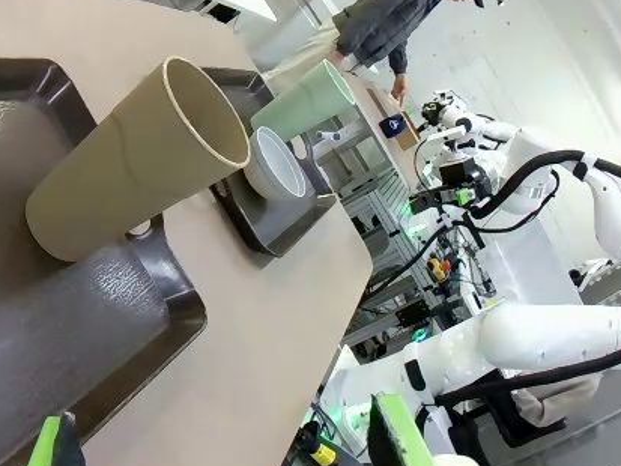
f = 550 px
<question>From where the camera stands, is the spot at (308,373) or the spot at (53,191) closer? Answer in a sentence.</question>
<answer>The spot at (53,191) is closest.</answer>
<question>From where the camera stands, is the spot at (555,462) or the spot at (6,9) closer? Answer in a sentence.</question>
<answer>The spot at (6,9) is closest.</answer>
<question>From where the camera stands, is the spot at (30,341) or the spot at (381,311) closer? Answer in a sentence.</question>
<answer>The spot at (30,341) is closest.</answer>
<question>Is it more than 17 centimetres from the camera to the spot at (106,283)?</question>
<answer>yes</answer>
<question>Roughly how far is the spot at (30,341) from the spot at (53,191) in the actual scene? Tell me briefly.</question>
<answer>Roughly 10.7 centimetres.</answer>
